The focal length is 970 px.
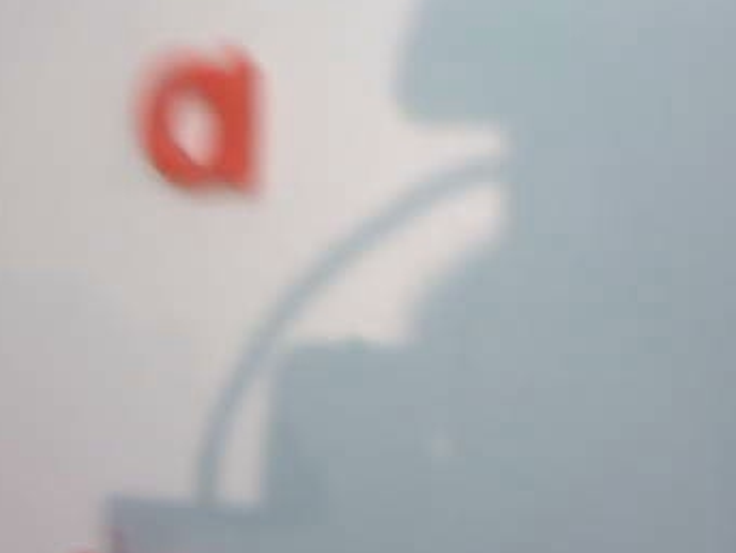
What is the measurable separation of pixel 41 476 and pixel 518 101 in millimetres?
115

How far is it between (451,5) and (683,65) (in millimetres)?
40

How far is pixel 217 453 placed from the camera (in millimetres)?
184

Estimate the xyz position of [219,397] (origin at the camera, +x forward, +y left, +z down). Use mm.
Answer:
(183, 27, 22)

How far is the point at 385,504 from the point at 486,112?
72mm

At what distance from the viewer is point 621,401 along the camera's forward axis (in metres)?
0.165

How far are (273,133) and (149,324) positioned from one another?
0.043m

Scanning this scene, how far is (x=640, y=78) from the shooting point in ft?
0.519

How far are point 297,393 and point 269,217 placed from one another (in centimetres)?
3.2

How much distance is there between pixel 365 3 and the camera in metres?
0.168

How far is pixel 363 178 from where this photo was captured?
0.565 feet

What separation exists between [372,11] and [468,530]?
93 mm

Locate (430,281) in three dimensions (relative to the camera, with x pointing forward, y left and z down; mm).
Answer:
(171, -11, 1)

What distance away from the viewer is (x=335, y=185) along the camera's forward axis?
17.4cm

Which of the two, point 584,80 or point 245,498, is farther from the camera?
point 245,498

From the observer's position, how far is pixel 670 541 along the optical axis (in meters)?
0.165

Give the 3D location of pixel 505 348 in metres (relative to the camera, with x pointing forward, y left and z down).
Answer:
(0.169, -0.024, 0.012)

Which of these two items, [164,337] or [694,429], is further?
[164,337]

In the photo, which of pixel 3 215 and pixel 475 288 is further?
pixel 3 215

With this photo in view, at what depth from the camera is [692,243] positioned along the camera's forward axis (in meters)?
0.159

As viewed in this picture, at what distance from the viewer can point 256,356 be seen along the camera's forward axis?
0.181 m
